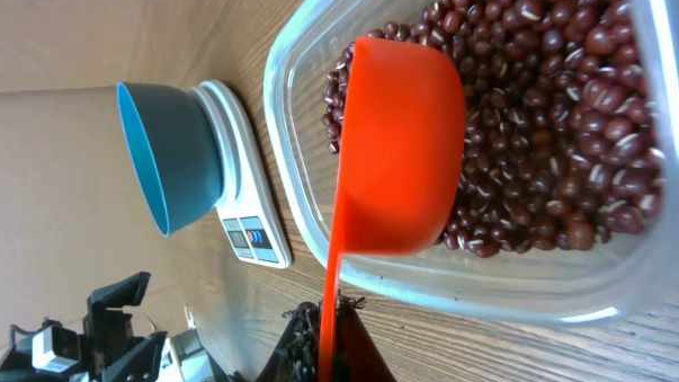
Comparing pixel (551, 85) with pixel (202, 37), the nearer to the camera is pixel (551, 85).
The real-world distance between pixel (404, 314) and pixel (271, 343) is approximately 33.6 cm.
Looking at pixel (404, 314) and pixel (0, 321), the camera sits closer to pixel (404, 314).
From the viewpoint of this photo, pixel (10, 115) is 88.2 cm away.
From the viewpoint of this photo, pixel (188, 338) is 113.2 cm away.
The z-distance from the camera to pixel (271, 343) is 53.2 cm.
